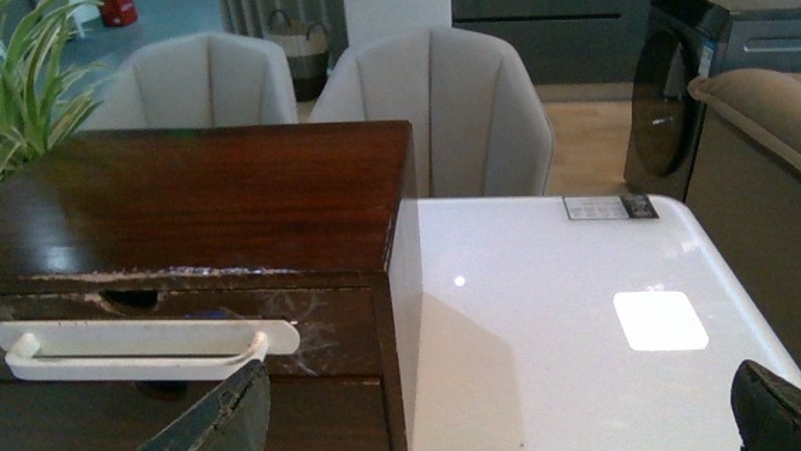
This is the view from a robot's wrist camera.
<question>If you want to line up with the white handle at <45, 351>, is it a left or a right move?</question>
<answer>left</answer>
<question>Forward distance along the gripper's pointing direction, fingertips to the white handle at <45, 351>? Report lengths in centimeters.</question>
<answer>~21.3 centimeters</answer>
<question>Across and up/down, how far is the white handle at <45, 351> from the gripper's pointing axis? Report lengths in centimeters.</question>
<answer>left by 28.1 centimeters, down by 17.5 centimeters</answer>
